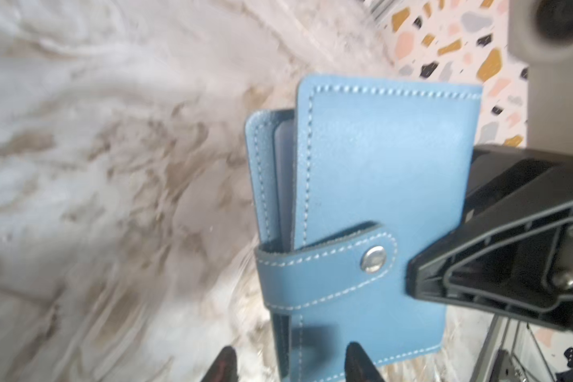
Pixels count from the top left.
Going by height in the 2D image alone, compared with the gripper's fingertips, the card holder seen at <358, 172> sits higher.
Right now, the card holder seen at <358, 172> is 6.4 cm from the gripper tips.
